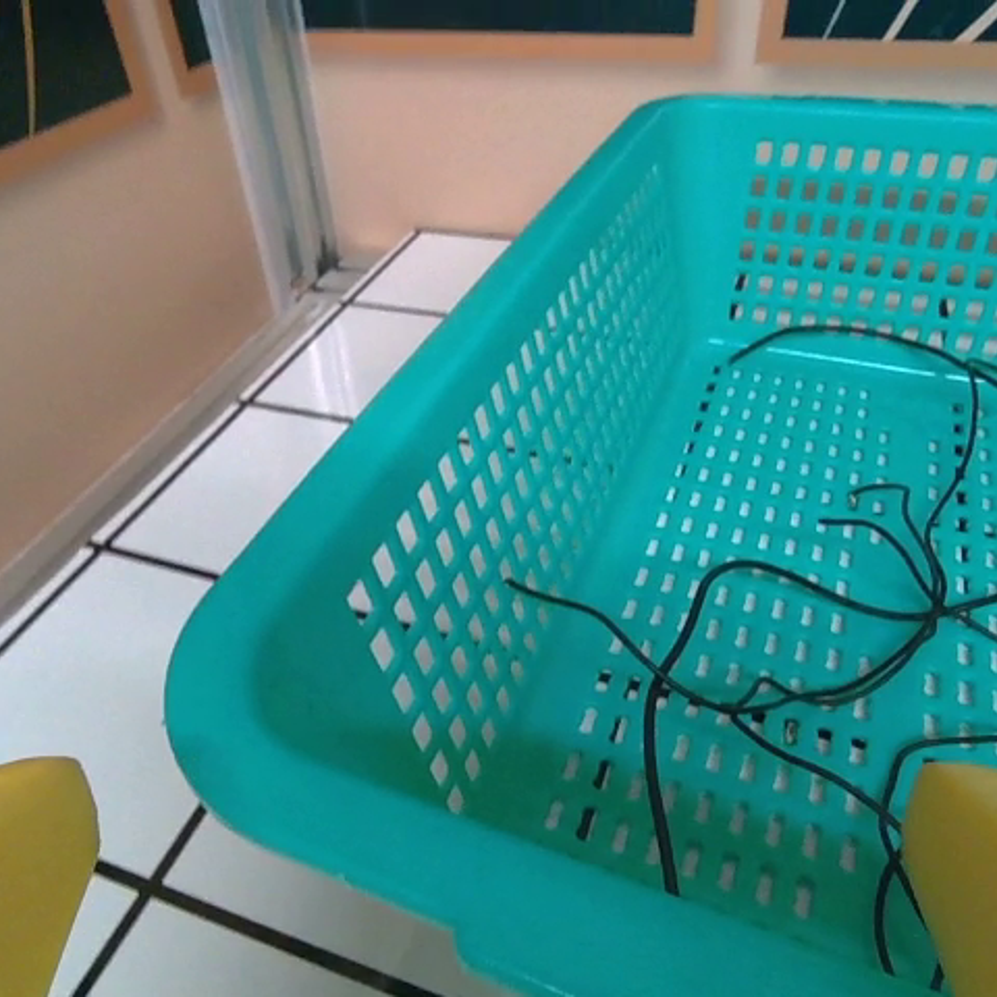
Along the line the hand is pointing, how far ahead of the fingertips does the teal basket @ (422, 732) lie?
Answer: approximately 78 mm
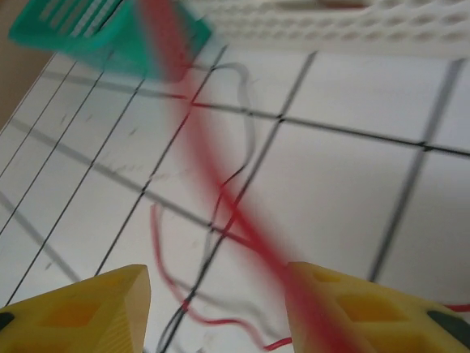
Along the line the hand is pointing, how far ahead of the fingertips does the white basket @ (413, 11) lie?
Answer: approximately 129 mm
